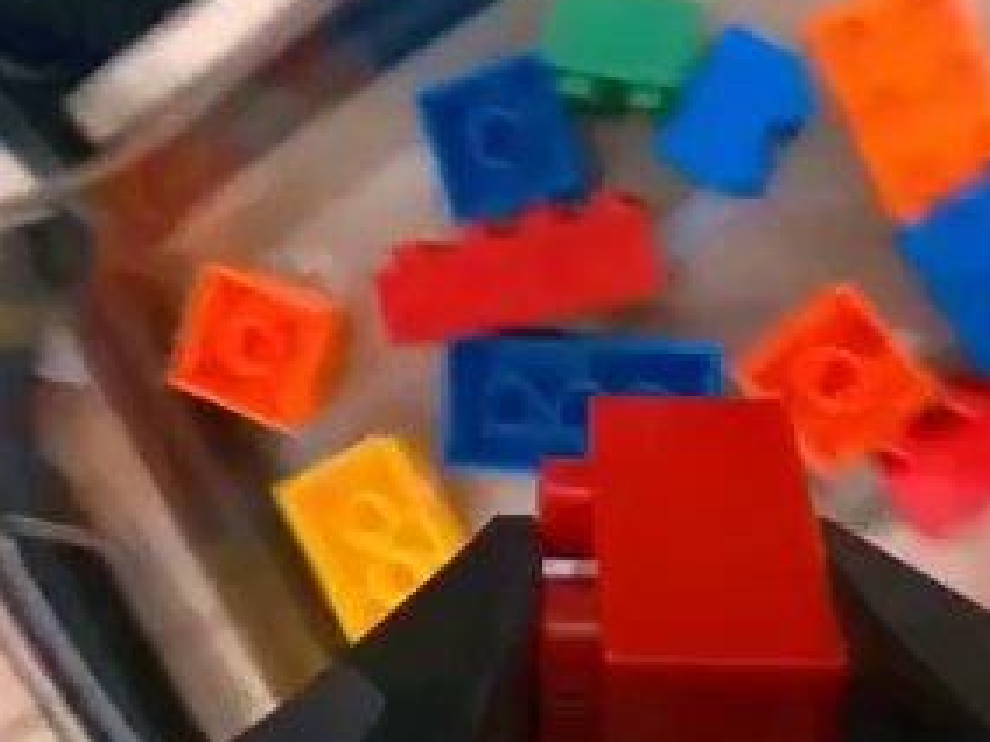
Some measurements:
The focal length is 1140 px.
Taking depth into account, what's the distance between the small green studded block at pixel 620,36 and the orange three-stud block at pixel 264,330? No need to be exact. Don't use digits. one hundred twelve millimetres
How far away does the orange three-stud block at pixel 264,330 sit from the point where this was shot? No need to be exact. Don't use digits. two hundred seventy-nine millimetres
Estimate the camera's range to the small green studded block at pixel 620,36. No need to be exact. Don't use digits. two hundred forty-five millimetres
